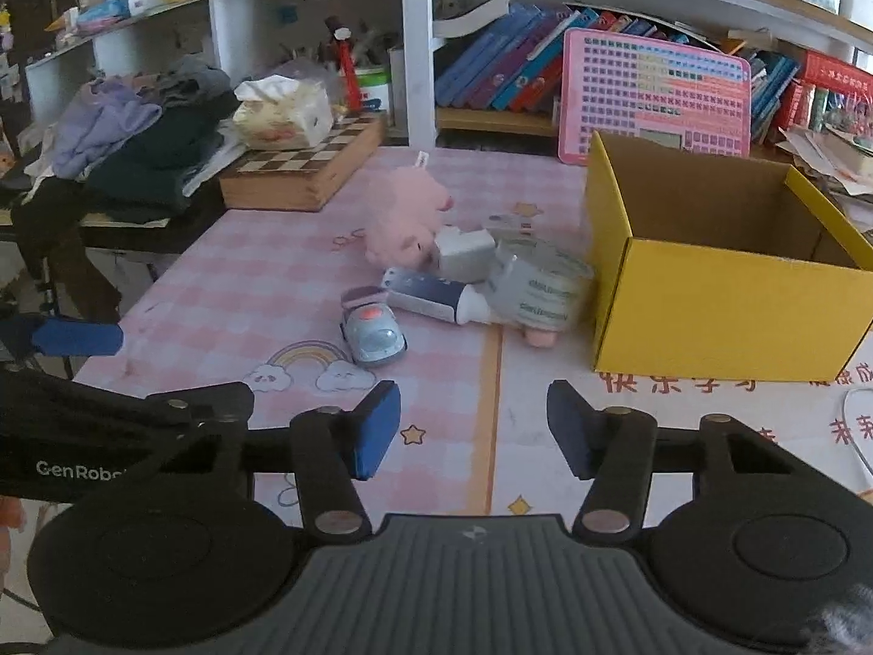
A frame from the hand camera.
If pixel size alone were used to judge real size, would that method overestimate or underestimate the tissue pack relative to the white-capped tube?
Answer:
underestimate
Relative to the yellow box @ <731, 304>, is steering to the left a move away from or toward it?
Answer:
away from
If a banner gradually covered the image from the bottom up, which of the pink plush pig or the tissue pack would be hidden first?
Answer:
the pink plush pig
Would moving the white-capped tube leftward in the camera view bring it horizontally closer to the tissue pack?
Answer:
yes
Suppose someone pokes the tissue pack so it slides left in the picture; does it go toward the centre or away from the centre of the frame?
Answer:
away from the centre
